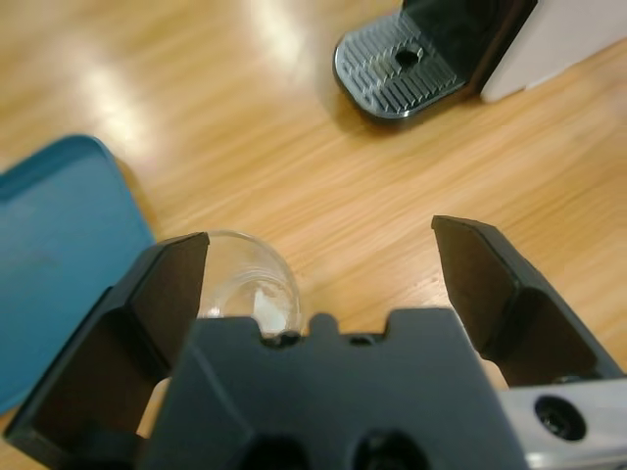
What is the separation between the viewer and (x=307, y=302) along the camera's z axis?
0.667ft

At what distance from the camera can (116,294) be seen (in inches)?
2.93

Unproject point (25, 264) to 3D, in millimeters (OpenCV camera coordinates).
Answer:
(-216, 8, 210)

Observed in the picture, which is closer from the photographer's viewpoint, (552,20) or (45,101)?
(552,20)

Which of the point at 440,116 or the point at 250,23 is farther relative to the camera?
the point at 250,23

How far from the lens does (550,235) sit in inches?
8.23

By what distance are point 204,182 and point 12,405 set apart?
7.89 inches

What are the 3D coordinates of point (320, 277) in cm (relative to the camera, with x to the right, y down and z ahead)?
(0.1, 1.7, 20.7)

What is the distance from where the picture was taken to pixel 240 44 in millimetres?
251

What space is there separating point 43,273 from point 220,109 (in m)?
0.181

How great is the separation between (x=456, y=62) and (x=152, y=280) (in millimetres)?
240

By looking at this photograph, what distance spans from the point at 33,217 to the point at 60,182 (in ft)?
0.108

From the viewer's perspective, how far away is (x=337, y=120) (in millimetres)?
233

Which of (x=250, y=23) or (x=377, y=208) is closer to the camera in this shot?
(x=377, y=208)

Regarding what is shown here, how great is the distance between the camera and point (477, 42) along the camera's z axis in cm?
18.4

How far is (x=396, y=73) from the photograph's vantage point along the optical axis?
0.212 metres

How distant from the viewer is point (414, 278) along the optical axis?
8.08 inches

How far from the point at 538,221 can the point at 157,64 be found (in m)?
0.333

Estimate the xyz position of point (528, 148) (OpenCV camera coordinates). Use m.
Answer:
(0.161, -0.082, 0.224)

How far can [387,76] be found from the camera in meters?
0.212

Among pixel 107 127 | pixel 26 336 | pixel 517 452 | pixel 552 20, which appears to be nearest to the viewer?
pixel 517 452

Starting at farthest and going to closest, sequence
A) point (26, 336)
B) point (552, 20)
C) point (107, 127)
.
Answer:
point (107, 127)
point (26, 336)
point (552, 20)

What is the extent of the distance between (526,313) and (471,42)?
198 millimetres
